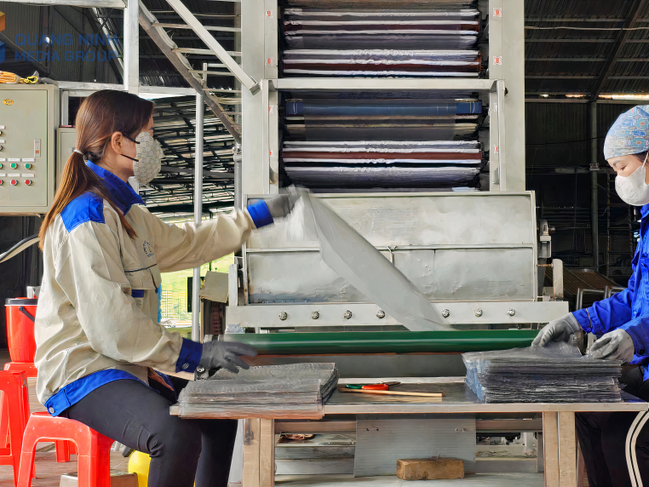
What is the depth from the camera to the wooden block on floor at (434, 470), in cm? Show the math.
Opposite edges: (396, 470), (464, 468)
True size across the view ~ 28.3 cm
Size in pixels = sqrt((464 - 396)**2 + (470 - 468)**2) = 68 px
Focal length ~ 610 px
Distance from the camera = focal length * true size / size in pixels = 610 * 28.3 / 68 = 253.9 cm
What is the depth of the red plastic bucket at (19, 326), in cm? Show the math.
Opposite edges: (21, 297), (19, 362)
True size across the view ~ 39.5 cm
Size in pixels = sqrt((21 - 19)**2 + (362 - 297)**2) = 65 px
Distance from the camera = focal length * true size / size in pixels = 610 * 39.5 / 65 = 370.7 cm
